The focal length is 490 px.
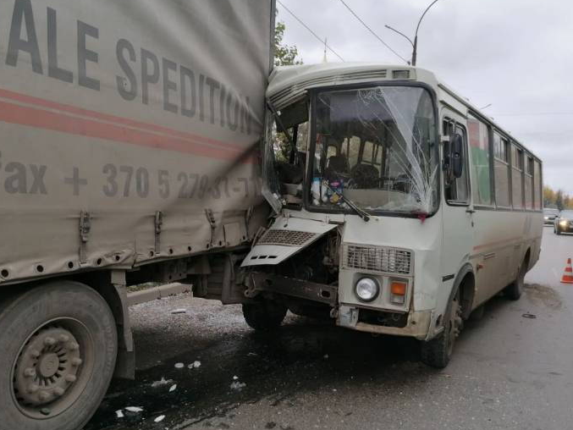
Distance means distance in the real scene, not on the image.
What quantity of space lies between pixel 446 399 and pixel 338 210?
1931 mm

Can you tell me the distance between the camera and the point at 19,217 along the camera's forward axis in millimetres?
2830

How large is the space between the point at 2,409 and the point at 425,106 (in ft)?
12.6

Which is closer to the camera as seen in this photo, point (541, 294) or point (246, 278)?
point (246, 278)

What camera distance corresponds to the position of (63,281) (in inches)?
128

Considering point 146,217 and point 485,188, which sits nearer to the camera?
point 146,217

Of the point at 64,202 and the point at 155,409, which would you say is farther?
the point at 155,409

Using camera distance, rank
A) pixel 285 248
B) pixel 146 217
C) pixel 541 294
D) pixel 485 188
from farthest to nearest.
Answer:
pixel 541 294 → pixel 485 188 → pixel 285 248 → pixel 146 217

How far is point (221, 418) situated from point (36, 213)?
2.03 m

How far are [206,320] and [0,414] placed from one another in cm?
399

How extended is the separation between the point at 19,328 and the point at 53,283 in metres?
0.33

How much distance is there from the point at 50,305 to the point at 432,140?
10.8 feet

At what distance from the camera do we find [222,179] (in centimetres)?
445

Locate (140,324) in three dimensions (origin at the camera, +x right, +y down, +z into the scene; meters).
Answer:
(-1.89, 1.42, 6.44)

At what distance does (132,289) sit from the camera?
765cm

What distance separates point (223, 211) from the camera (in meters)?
4.50

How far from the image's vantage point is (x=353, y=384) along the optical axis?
4561 millimetres

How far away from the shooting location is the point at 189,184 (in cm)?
406

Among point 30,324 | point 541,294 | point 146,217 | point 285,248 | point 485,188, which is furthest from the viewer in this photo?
point 541,294

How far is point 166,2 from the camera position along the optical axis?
3840 millimetres

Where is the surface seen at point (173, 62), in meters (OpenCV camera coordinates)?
(-0.87, -1.18, 3.88)

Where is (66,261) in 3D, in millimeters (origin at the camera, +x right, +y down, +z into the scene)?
(-1360, 292, 3101)

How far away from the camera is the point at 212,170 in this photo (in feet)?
14.2
